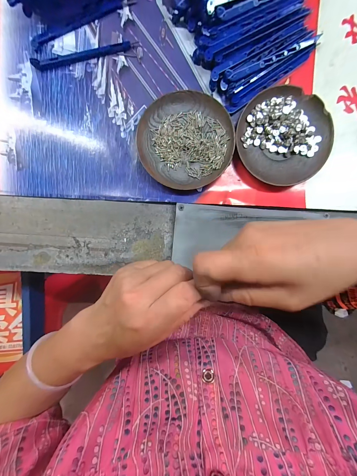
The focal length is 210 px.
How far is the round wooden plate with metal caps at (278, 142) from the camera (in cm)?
25.6
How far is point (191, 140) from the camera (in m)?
0.250
